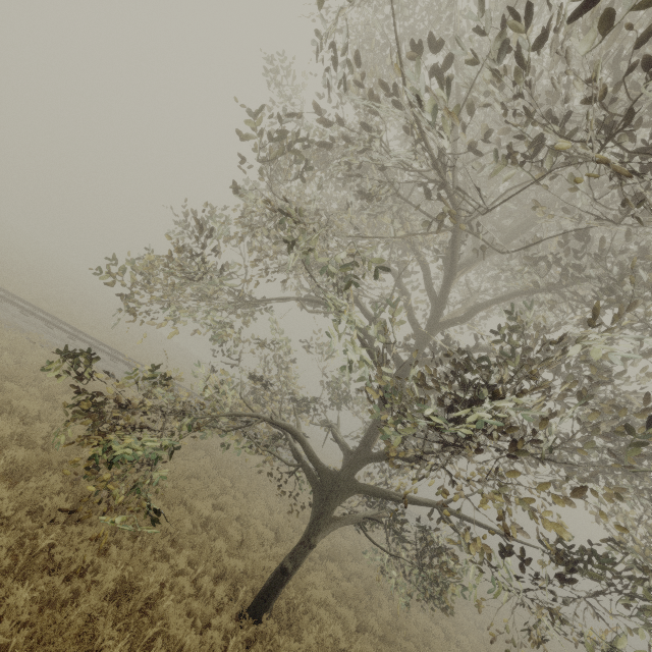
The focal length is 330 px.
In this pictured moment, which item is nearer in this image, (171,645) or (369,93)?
(369,93)

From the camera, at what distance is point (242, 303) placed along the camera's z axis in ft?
27.0

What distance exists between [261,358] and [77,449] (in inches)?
243

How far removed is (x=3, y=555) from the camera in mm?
5051

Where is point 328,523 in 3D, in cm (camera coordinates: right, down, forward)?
(6, 481, 796)

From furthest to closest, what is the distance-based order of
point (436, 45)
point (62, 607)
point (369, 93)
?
point (62, 607)
point (369, 93)
point (436, 45)

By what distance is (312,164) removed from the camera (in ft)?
32.2

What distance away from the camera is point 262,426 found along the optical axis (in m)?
9.38

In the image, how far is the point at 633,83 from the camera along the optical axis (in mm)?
4641

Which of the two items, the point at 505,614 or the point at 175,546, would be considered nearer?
the point at 175,546

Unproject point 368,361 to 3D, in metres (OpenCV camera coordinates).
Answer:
(0.67, 0.56, 5.17)

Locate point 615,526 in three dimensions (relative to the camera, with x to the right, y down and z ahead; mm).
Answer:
(2669, 1843, 3002)

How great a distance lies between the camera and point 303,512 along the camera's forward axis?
1455cm

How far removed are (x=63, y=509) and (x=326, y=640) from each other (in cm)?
644

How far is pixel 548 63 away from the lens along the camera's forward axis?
838 cm

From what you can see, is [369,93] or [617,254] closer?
[369,93]

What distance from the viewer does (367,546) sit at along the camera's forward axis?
16609mm

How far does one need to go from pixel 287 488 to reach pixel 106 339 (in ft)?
49.9

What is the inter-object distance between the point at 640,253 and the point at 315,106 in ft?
21.2

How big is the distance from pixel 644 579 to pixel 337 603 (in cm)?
845

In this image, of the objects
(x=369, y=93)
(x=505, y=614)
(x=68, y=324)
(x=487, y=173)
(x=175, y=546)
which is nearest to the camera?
(x=369, y=93)

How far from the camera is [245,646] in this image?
19.9 feet
